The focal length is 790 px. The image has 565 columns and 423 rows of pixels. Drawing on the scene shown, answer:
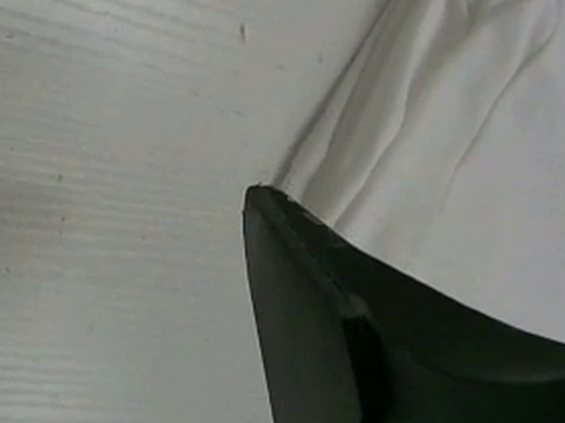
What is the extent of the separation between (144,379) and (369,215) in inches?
3.48

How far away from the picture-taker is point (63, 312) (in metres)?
0.19

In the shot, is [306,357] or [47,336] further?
[47,336]

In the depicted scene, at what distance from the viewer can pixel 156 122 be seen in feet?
0.65

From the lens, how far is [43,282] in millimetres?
186

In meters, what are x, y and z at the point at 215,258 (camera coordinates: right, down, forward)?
(-0.019, 0.013, 0.220)

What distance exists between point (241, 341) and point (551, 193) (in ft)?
0.49

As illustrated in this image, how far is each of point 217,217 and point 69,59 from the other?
6.3 centimetres

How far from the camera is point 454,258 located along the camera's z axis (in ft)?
0.95

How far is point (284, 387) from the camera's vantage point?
121mm

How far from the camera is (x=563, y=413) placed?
0.05 metres

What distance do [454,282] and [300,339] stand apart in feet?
0.63

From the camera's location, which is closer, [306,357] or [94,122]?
[306,357]

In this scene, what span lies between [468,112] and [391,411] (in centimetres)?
21.5

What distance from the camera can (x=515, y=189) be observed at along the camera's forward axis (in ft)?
1.01

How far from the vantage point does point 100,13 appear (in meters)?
0.18

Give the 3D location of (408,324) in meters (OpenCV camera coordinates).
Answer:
(0.012, 0.011, 0.086)

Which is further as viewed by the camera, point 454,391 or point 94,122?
point 94,122

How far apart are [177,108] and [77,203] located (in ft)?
0.12

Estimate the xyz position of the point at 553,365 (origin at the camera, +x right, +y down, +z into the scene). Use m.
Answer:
(0.021, 0.012, 0.071)

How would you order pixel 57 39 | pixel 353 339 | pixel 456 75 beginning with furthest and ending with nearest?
pixel 456 75 > pixel 57 39 > pixel 353 339

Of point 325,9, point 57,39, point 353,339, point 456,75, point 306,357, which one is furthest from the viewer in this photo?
point 456,75

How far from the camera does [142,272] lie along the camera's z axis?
8.07 inches
